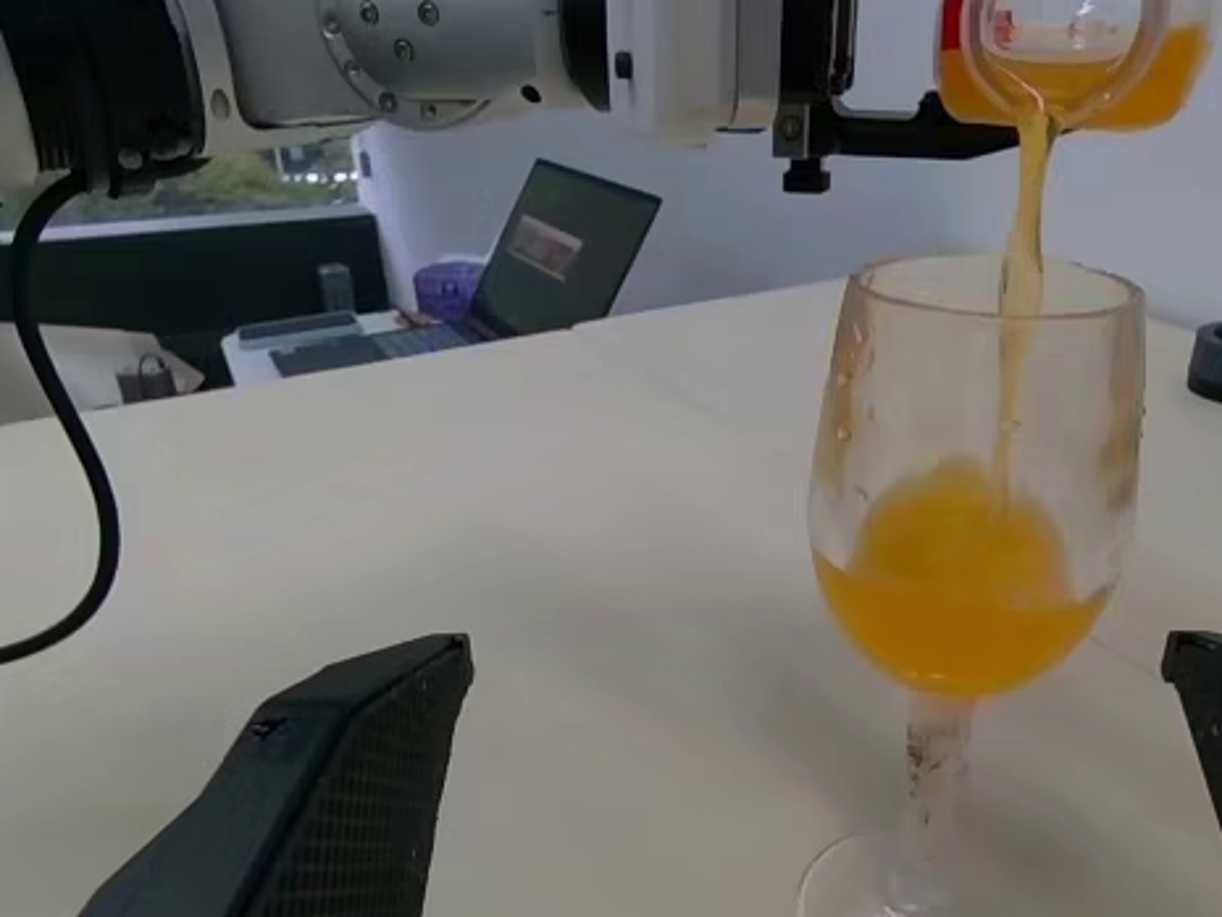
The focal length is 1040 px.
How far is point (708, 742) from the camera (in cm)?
34.9
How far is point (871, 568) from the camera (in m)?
0.22
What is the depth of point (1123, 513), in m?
0.23
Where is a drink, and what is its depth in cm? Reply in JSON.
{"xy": [952, 595], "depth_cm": 21.6}
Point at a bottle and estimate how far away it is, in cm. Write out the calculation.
Pixel: (1018, 40)
Edge pixels: (939, 34), (1210, 34)
Size in the image = 1210 - 939 = 271 px
True size ≈ 5.7 cm
Distance from the camera = focal length × true size / size in the image = 1040 × 5.7 / 271 = 21.9 cm
